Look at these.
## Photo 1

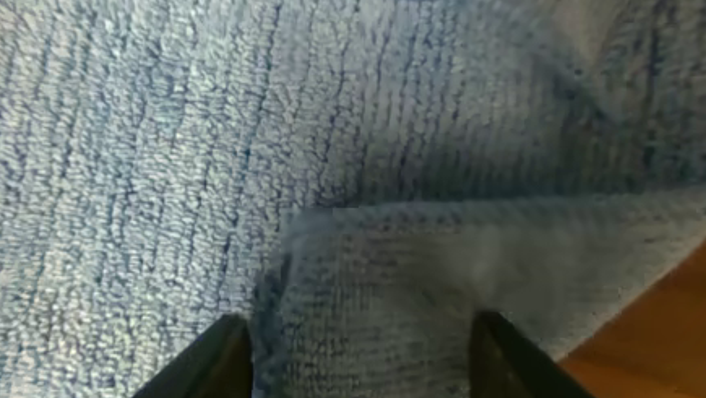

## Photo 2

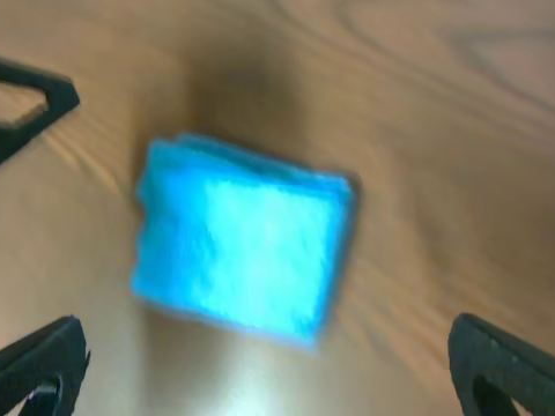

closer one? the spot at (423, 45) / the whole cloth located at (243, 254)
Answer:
The whole cloth located at (243, 254)
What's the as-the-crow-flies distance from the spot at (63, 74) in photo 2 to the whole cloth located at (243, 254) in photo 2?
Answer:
About 0.309 m
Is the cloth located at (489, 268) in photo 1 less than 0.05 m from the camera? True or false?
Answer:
False
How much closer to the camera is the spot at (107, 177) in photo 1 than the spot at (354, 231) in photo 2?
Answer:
0.179 m
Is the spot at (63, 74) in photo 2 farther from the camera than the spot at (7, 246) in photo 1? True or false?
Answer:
True
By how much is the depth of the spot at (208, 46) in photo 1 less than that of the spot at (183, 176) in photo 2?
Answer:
0.172 m
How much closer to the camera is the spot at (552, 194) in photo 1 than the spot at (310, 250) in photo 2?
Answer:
0.151 m
